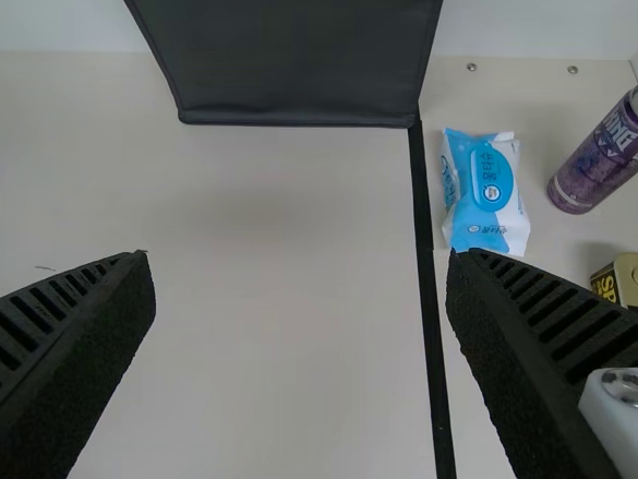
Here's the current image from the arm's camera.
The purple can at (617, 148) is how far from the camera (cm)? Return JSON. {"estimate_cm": 38.2}
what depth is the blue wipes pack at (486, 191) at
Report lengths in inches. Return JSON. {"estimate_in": 17.1}
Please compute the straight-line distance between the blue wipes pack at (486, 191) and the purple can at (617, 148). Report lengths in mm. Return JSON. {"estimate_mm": 120}
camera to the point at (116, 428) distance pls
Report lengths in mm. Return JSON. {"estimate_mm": 398}
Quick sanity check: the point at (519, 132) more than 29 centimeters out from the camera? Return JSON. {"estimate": true}
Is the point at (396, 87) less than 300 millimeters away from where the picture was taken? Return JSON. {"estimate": false}
